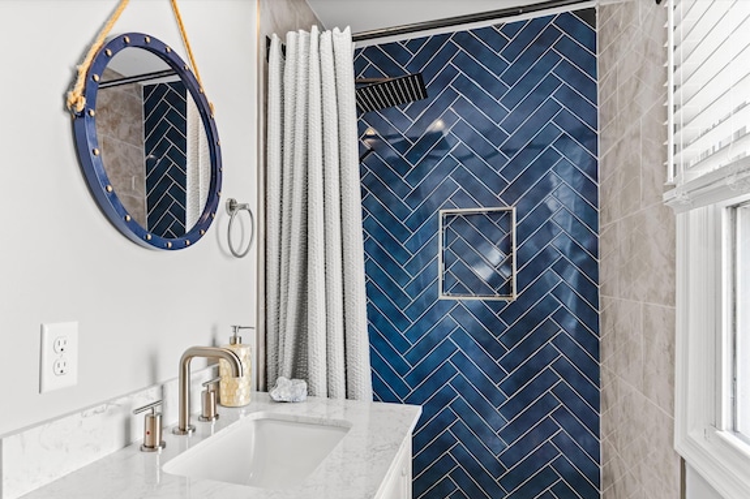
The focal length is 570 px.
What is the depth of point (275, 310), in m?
1.798
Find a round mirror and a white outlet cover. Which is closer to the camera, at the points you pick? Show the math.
Round mirror: pixel (150, 142), depth ~ 127.7 cm
White outlet cover: pixel (58, 356), depth ~ 105.3 cm
Depths: 105.3 < 127.7
Closer: white outlet cover
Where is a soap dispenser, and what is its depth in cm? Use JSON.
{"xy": [236, 383], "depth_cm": 146.5}
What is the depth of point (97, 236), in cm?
115.2
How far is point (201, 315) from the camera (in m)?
1.476
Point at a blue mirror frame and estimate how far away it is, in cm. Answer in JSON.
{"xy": [97, 160], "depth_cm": 111.9}
